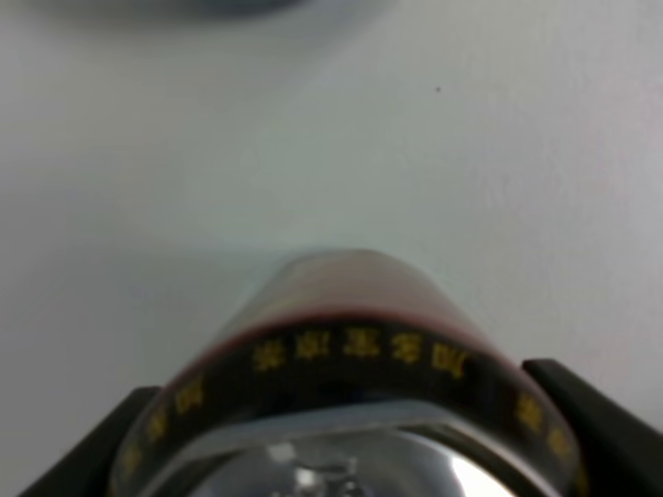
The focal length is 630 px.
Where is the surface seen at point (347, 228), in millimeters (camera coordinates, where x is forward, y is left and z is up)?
(171, -5, 5)

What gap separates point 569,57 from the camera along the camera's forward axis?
165mm

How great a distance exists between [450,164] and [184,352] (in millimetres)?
89

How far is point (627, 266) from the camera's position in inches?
6.51

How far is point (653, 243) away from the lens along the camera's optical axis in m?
0.165

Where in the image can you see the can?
(353, 352)

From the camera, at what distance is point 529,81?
166 millimetres

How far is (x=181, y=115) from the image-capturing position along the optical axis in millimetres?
173

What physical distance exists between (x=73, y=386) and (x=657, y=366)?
15.7cm

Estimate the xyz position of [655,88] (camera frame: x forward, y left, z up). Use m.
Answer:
(0.164, -0.084, 0.040)

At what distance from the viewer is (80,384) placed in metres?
0.177

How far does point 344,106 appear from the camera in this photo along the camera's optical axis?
0.558 feet

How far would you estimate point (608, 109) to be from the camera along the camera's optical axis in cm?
16.5

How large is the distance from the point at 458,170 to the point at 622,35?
0.053m
